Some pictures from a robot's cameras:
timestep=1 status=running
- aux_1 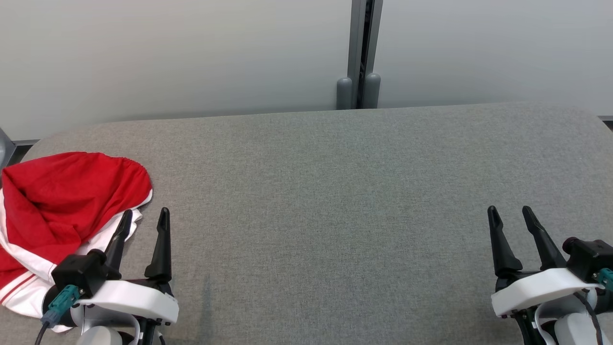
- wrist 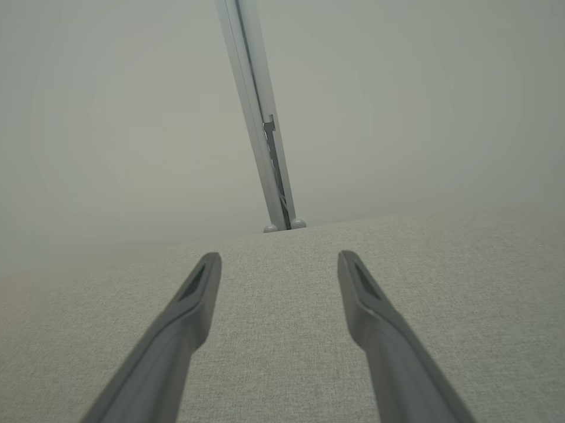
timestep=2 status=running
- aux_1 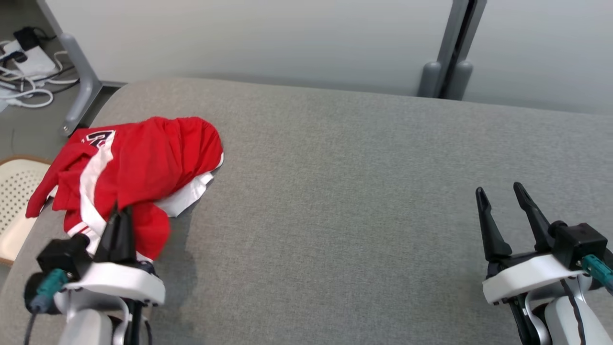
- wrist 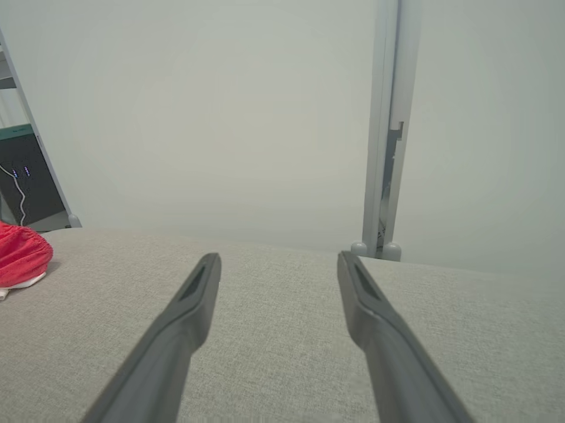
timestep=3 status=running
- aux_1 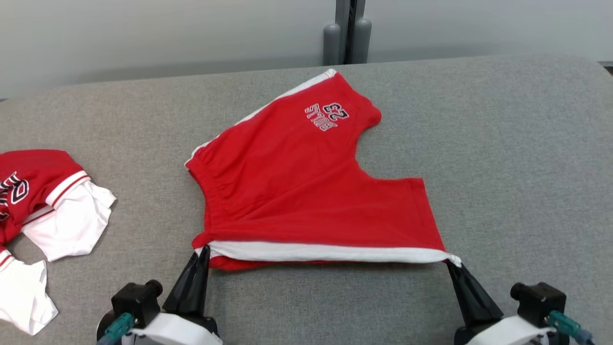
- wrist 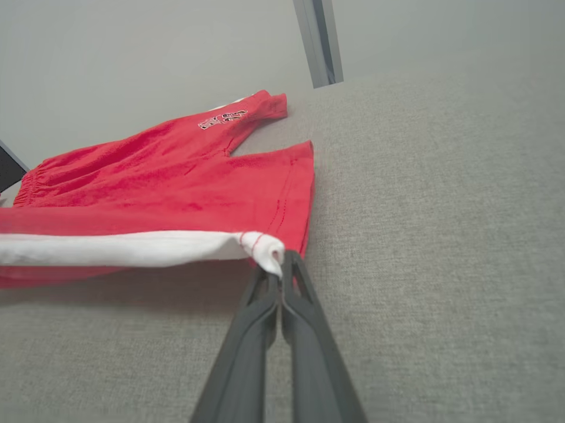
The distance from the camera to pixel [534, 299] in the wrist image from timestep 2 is thirty centimetres.
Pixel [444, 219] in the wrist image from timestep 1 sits forty centimetres from the camera.
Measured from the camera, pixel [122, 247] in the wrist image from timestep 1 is eighty-one centimetres away.
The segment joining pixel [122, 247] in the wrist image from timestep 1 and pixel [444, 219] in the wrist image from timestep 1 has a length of eighty centimetres.
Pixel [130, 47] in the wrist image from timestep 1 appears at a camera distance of sixty centimetres.
